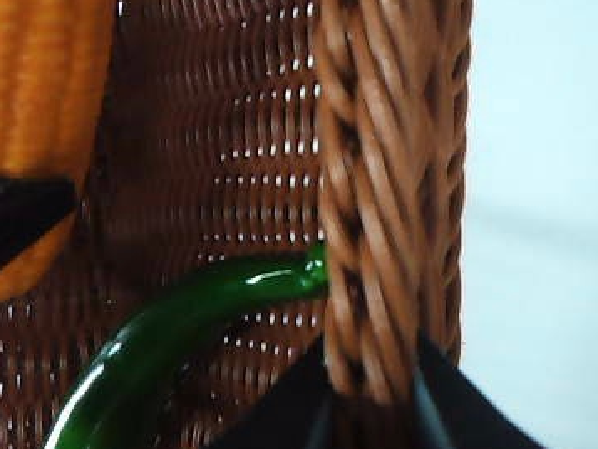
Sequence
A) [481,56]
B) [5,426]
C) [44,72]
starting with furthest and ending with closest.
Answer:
[481,56] > [5,426] > [44,72]

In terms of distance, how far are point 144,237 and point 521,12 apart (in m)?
0.203

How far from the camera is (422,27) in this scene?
0.360 feet

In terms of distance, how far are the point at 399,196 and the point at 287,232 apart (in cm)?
9.2

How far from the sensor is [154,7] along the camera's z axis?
0.780 feet

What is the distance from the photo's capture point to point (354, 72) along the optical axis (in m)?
0.108

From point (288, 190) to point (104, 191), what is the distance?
0.086m

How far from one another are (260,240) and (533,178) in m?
0.154

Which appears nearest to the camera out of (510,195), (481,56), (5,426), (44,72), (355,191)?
(355,191)

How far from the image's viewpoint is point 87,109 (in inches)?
7.58

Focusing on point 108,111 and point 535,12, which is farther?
point 535,12

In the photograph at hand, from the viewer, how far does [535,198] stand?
1.006ft

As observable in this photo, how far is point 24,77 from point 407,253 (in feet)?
0.360

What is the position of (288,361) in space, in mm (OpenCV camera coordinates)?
(-2, 34, 192)

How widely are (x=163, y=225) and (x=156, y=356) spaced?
63 mm

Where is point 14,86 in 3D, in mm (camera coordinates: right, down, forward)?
(-63, -31, 176)

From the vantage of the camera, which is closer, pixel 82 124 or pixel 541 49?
pixel 82 124

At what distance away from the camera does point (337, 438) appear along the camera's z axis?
0.114 m

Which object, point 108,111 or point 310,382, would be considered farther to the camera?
point 108,111

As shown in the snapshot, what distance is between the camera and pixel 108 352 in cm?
18.2

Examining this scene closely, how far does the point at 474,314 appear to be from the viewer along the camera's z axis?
12.31 inches

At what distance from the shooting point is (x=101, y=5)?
183 mm

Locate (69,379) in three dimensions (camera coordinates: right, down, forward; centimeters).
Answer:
(-7.0, 4.8, 24.4)
